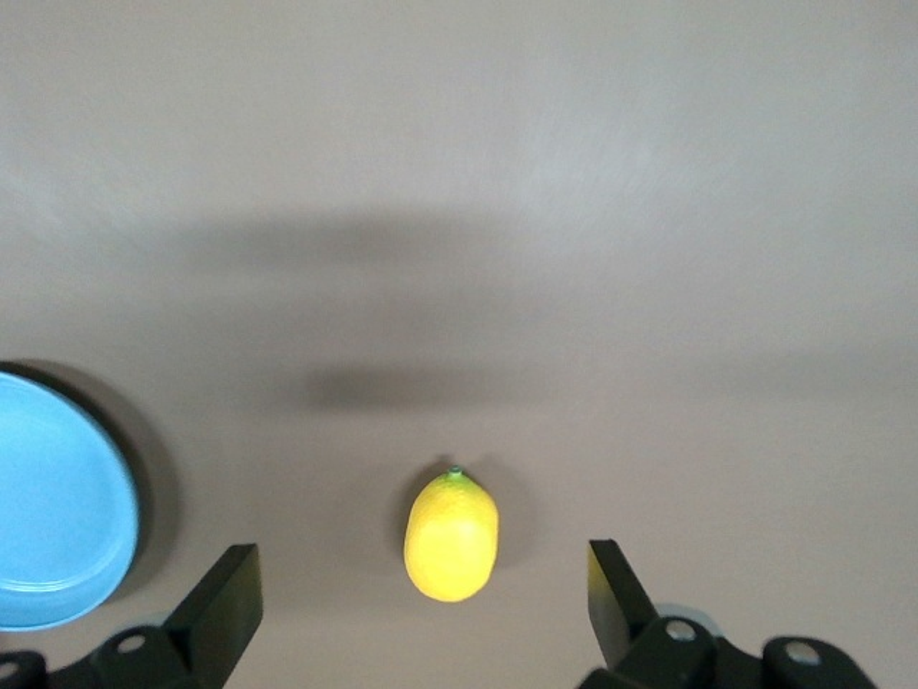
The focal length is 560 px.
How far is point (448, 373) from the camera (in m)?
0.38
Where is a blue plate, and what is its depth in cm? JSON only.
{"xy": [50, 501], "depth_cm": 40.1}
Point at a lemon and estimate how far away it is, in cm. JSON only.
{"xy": [452, 537], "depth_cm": 34.3}
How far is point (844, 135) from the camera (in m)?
0.33
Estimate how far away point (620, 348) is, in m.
0.37
